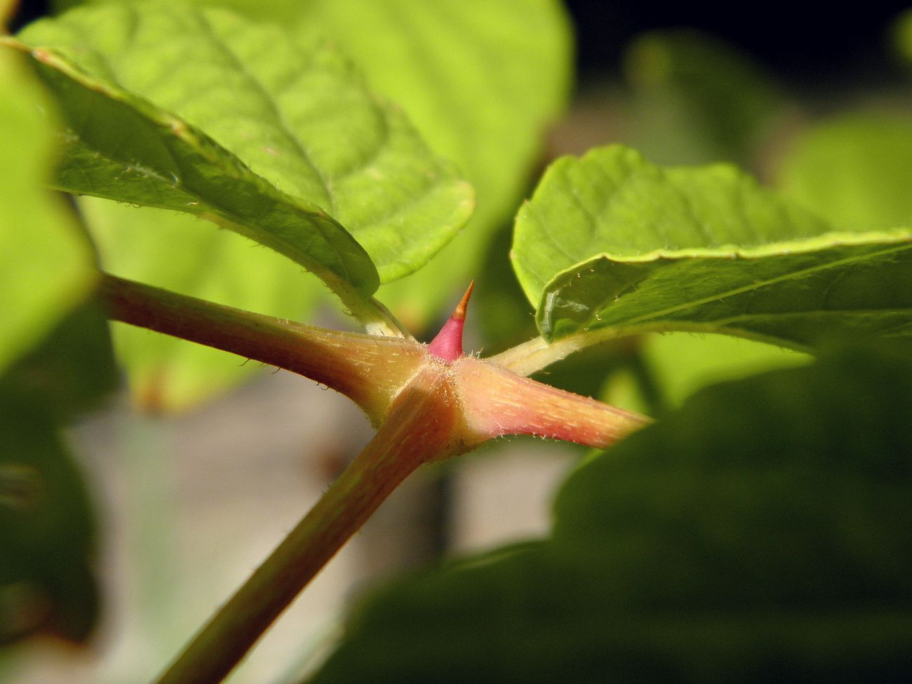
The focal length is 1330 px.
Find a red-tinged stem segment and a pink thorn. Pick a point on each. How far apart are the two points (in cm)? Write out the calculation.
Red-tinged stem segment: at (274, 343), depth ≈ 10.9 cm
Pink thorn: at (452, 333), depth ≈ 11.1 cm
Offset in the image plane ≈ 1.5 cm
Depth offset = 11.1 - 10.9 = 0.2 cm
Total distance = √(offset in the image plane² + depth offset²) = √(1.5² + 0.2²) = 1.5 cm
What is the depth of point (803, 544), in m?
0.087
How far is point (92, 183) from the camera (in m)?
0.109
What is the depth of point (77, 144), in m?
0.105
